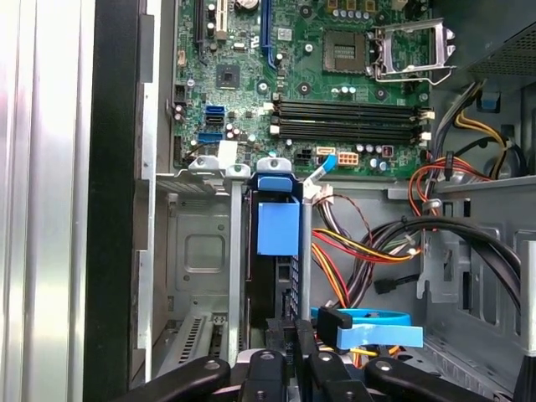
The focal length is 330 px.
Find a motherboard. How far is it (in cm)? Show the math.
Position in the image: (274, 79)
Edge pixels: (173, 89), (428, 89)
Apparent span = 428 - 173 = 255 px
Physical span ~ 24.0 cm
Depth = focal length * physical span / apparent span = 330 * 24.0 / 255 = 31.1 cm
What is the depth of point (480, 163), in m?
0.33
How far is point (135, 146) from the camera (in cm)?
14.4
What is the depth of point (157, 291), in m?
0.27
